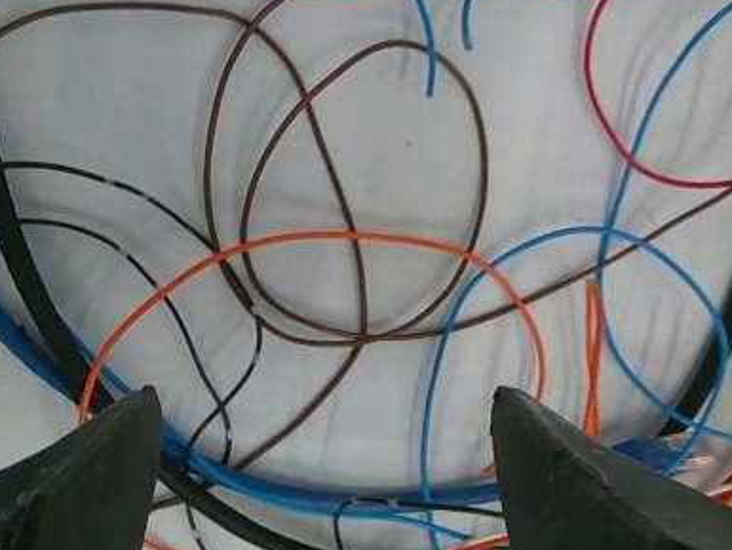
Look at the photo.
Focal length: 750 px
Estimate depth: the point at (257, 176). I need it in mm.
199 millimeters
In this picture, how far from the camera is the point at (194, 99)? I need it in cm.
19.4 centimeters
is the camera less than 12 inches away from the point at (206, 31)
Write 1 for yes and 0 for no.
1
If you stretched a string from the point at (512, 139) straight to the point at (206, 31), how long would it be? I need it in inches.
3.5 inches
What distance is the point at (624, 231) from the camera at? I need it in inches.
9.0 inches
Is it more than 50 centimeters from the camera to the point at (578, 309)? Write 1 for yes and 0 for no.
0
